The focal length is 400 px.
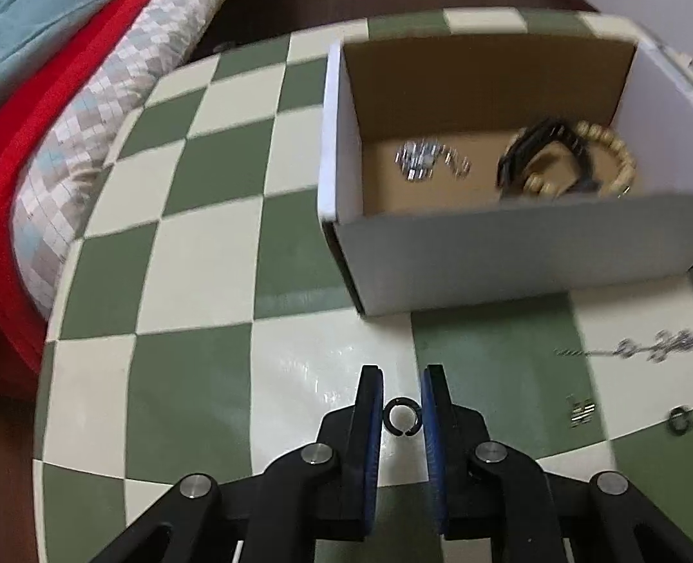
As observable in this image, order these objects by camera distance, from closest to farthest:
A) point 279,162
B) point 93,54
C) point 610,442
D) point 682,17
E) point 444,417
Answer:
point 444,417 → point 610,442 → point 279,162 → point 93,54 → point 682,17

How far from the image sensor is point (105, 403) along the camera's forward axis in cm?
18.0

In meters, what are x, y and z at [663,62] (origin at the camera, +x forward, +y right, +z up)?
(0.134, 0.162, 0.117)

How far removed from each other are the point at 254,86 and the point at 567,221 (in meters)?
0.27

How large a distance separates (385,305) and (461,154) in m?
0.11

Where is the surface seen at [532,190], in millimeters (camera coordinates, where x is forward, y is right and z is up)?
(184, 95, 47)

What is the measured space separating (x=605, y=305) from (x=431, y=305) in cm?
8.3

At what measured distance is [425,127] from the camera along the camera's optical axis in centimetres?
21.7

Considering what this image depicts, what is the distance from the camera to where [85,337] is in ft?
0.67

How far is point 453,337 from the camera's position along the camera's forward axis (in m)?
0.16

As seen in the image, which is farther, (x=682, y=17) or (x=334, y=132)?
(x=682, y=17)

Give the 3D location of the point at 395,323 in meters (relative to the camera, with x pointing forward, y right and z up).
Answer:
(0.171, 0.021, -0.018)

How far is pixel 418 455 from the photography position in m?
0.14

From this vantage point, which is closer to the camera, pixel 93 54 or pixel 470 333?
pixel 470 333

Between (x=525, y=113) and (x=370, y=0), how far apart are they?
151.7cm

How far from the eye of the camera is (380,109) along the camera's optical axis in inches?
8.18

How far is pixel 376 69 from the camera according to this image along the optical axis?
7.31 inches

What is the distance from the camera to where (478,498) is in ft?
0.21

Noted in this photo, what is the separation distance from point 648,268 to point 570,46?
12.6cm

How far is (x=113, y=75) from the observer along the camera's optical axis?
1.246 feet

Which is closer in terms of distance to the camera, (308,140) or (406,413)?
(406,413)

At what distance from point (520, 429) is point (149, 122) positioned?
360mm

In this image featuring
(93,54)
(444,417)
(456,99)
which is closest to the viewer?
(444,417)
